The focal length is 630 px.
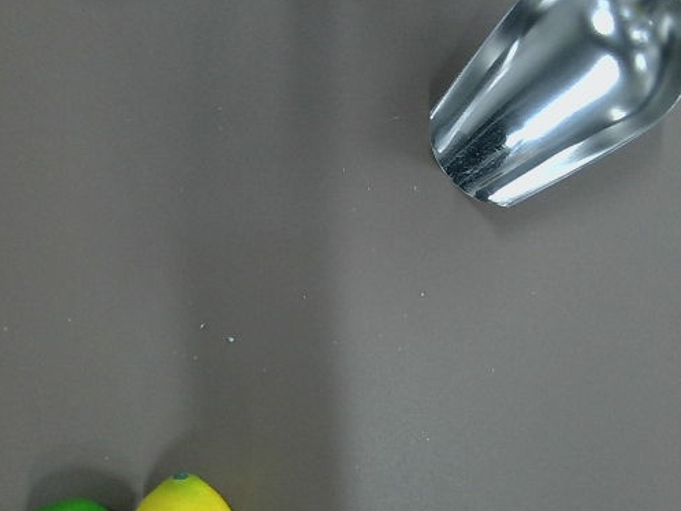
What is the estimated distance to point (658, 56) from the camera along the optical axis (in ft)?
1.054

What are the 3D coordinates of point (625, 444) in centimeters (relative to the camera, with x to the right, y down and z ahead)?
(16.6, 11.0, 36.3)

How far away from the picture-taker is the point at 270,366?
1.260ft

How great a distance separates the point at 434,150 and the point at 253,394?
18.0 centimetres

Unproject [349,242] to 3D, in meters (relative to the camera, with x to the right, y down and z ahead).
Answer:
(0.005, -0.008, 0.374)

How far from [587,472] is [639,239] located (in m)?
0.139

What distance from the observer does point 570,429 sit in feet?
1.202

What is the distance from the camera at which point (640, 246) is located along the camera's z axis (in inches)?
14.00

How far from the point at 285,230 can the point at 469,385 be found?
143 millimetres

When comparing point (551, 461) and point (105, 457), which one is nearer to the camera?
point (551, 461)

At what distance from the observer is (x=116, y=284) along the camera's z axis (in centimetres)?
39.1

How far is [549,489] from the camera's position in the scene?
1.214 ft

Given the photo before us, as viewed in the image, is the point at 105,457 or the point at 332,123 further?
the point at 105,457

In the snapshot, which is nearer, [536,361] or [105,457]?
[536,361]

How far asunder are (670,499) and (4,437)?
402mm

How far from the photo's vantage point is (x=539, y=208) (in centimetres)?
36.1

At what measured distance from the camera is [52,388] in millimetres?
400

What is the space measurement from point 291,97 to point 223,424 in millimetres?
200

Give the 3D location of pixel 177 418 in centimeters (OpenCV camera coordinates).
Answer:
(-9.8, 9.9, 39.2)

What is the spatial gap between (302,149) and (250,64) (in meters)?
0.059

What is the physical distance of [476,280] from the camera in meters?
0.367
